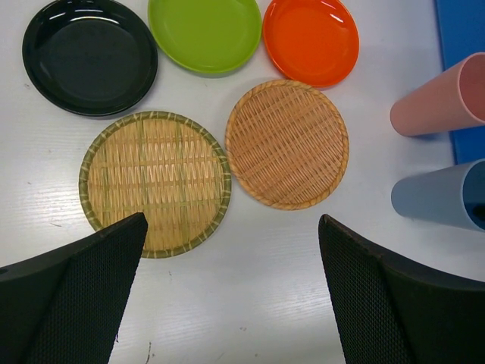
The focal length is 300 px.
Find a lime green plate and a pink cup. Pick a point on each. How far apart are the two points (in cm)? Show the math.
Lime green plate: at (209, 36), depth ≈ 40.0 cm
Pink cup: at (449, 102), depth ≈ 35.6 cm
Gap across the image ≈ 31.2 cm
Depth gap = 40.0 − 35.6 = 4.4 cm
Straight-line distance = √(gap across the image² + depth gap²) = √(31.2² + 4.4²) = 31.5 cm
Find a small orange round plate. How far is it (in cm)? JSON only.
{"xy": [311, 36], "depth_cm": 43.6}
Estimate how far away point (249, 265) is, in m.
0.40
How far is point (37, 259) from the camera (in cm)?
8.7
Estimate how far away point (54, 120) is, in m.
0.35
